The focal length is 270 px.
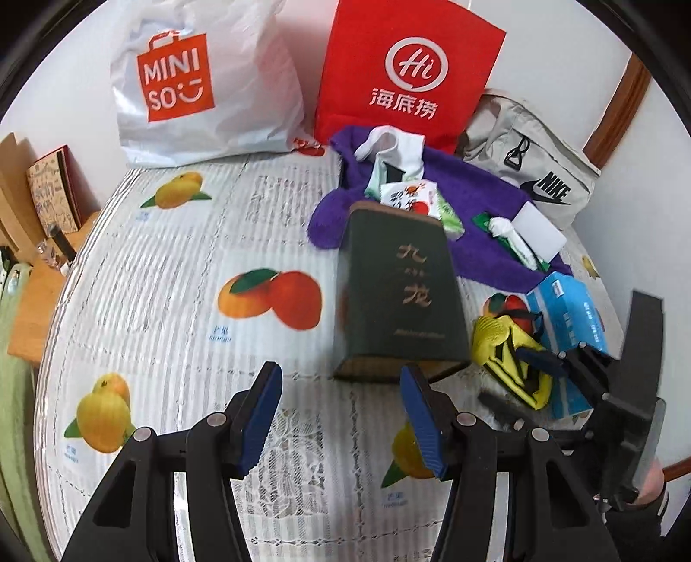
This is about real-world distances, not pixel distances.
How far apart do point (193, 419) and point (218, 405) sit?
0.073ft

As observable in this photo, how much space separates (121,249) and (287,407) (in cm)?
22.2

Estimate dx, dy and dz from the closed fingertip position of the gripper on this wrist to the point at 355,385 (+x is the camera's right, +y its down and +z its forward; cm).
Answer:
(1.0, 2.7, 5.4)

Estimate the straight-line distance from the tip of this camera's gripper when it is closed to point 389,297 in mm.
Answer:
50

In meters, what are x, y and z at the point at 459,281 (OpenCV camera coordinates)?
(0.123, -0.020, 0.256)

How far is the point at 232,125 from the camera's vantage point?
0.226 metres

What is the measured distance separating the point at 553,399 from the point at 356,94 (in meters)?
0.441

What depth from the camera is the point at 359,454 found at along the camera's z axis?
0.159m

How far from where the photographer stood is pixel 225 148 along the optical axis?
25.2 centimetres

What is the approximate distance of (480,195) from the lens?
359mm

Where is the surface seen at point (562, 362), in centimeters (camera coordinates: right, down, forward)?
(19.4, 5.4, 16.8)

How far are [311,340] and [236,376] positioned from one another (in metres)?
0.062

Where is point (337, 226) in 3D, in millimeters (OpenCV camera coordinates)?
(-3, -62, 221)

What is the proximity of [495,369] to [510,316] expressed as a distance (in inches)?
3.13

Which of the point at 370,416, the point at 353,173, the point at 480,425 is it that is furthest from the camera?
the point at 353,173

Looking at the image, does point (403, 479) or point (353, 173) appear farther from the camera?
point (353, 173)

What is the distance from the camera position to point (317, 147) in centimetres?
33.3

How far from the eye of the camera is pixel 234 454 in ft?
0.210

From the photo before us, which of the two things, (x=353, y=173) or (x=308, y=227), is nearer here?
(x=308, y=227)

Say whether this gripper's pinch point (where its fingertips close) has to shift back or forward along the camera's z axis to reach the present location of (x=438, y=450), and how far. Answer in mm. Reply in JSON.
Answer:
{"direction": "back", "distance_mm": 64}

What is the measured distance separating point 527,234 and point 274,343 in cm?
35.1

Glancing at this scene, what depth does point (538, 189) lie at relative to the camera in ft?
1.128

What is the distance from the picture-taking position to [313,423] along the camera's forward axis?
0.165 meters

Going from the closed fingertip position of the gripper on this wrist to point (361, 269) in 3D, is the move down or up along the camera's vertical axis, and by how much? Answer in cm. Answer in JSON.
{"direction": "up", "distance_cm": 5.3}

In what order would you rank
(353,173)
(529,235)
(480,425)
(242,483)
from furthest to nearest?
(529,235) → (353,173) → (242,483) → (480,425)

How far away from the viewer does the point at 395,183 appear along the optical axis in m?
0.271

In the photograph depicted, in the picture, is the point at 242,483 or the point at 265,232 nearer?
the point at 242,483
